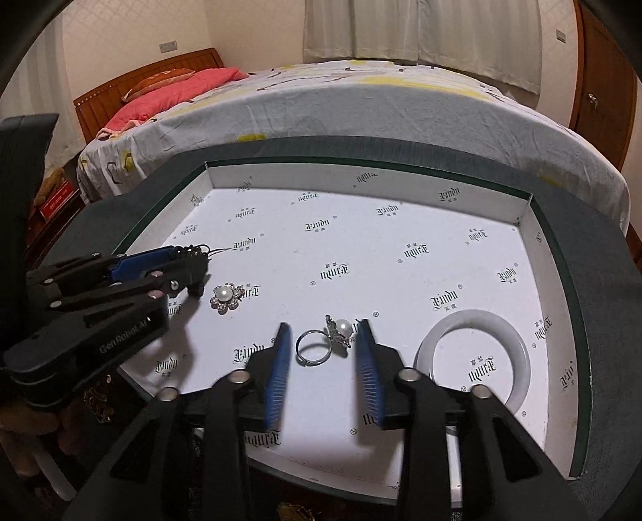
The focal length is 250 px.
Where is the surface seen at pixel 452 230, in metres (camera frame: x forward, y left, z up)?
(0.173, -0.100, 0.030)

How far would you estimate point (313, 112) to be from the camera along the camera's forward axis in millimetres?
366

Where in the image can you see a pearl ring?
[325, 344]

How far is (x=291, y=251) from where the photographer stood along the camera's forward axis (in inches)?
6.85

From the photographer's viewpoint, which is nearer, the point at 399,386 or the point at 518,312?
the point at 399,386

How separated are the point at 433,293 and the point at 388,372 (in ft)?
0.260

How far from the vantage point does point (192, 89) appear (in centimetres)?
88.5

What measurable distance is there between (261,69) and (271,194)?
6.524 feet

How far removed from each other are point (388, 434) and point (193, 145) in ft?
2.080

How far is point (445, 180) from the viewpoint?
17.3 cm

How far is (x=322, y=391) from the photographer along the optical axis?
111 millimetres

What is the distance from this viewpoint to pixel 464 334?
0.120 metres

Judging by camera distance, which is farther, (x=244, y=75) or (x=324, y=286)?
(x=244, y=75)

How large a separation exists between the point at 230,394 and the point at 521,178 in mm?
413

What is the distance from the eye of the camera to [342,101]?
0.341 metres

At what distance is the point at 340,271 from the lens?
0.158 m

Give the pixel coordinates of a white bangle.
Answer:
(474,354)

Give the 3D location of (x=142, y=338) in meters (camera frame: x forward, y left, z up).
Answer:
(0.072, 0.068, -0.026)
